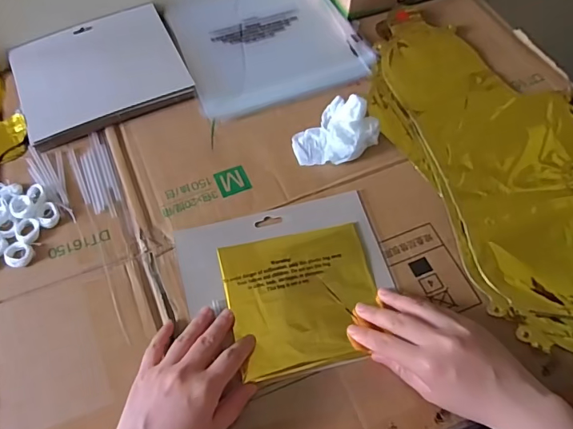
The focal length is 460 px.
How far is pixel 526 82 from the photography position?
583mm

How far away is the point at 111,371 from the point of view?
39.1 cm

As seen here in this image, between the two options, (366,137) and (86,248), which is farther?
(366,137)

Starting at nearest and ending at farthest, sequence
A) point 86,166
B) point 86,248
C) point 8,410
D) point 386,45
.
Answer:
point 8,410
point 86,248
point 86,166
point 386,45

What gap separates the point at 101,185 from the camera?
19.20 inches

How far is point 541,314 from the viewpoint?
441mm

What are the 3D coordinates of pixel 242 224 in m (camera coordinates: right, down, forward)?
(-0.047, 0.011, 0.465)

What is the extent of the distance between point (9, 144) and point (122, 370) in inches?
12.19

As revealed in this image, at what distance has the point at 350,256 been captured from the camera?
0.451 metres

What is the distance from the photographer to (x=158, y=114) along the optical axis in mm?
533

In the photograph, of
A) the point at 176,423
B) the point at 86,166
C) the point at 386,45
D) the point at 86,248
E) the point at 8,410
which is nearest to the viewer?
the point at 176,423

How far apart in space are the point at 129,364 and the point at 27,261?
0.506 feet

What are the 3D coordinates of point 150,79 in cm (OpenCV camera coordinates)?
(-16.6, -16.2, 54.8)

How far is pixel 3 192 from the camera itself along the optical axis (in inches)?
18.53

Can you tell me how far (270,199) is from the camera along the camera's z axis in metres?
0.485

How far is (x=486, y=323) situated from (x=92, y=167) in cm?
43.2

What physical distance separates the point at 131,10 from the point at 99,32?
0.170ft

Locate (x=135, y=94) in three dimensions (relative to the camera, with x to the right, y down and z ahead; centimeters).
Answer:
(-18.2, -14.2, 54.2)

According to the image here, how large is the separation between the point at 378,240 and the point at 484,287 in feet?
0.340

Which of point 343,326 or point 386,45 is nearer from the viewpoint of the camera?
point 343,326

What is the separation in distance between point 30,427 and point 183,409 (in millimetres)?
152

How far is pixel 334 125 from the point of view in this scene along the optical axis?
511mm

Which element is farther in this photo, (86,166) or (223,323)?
(86,166)
